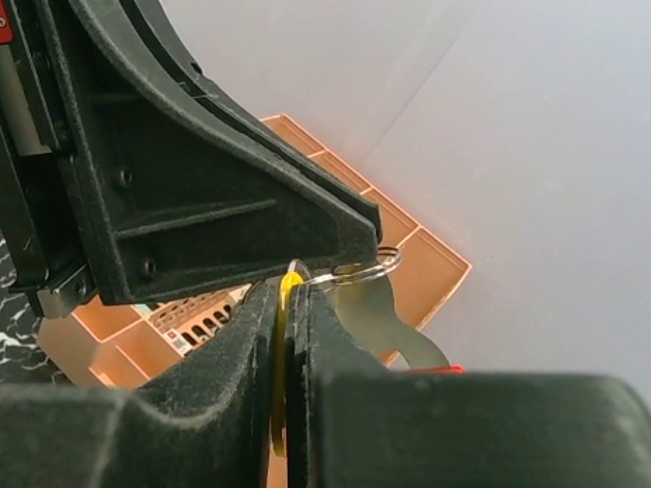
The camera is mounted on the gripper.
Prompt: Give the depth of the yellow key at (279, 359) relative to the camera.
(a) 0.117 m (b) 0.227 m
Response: (a) 0.117 m

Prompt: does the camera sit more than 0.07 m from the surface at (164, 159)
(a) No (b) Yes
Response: (b) Yes

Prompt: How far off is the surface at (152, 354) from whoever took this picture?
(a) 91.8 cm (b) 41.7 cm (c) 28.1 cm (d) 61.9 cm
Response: (d) 61.9 cm

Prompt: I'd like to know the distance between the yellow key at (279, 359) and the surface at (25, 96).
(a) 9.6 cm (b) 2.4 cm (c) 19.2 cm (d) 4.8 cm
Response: (a) 9.6 cm

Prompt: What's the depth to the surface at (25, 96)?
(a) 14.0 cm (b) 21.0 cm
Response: (a) 14.0 cm

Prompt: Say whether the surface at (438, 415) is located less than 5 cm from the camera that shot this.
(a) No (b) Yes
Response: (b) Yes

